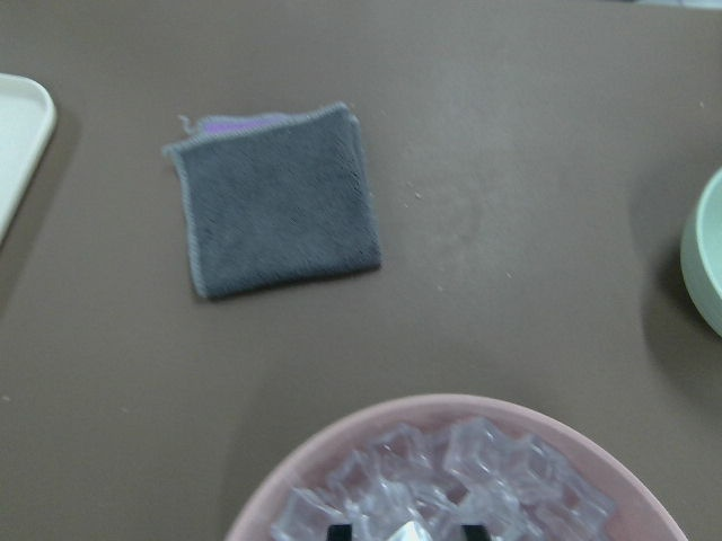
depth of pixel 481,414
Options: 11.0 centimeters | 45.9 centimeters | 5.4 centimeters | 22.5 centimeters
22.5 centimeters
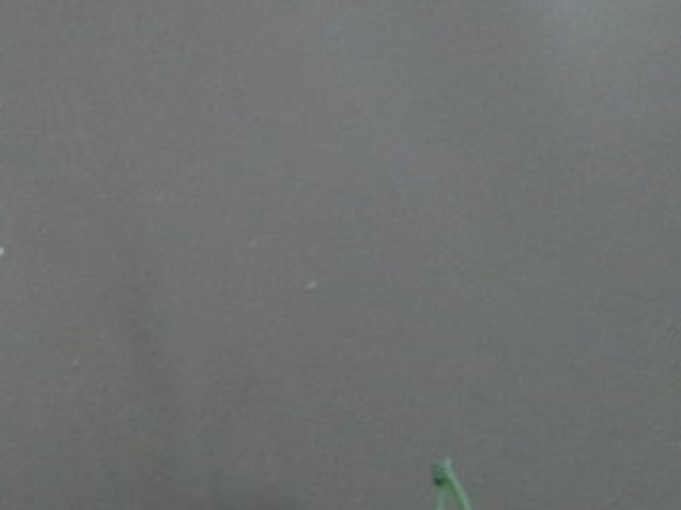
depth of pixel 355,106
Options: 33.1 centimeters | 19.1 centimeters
33.1 centimeters
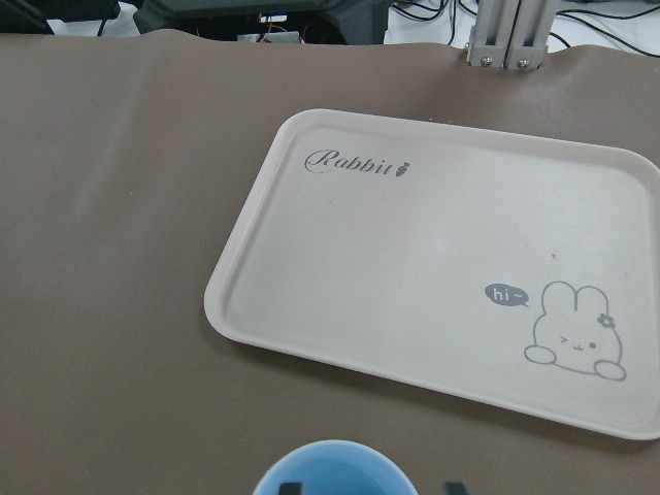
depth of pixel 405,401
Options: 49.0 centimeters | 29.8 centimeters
29.8 centimeters
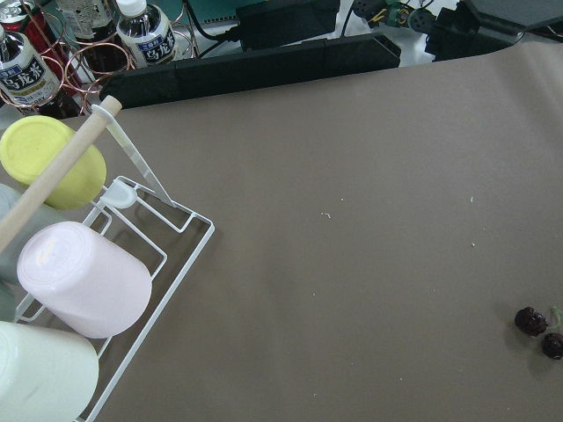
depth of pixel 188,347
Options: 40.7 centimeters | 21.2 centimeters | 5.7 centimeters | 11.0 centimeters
40.7 centimeters
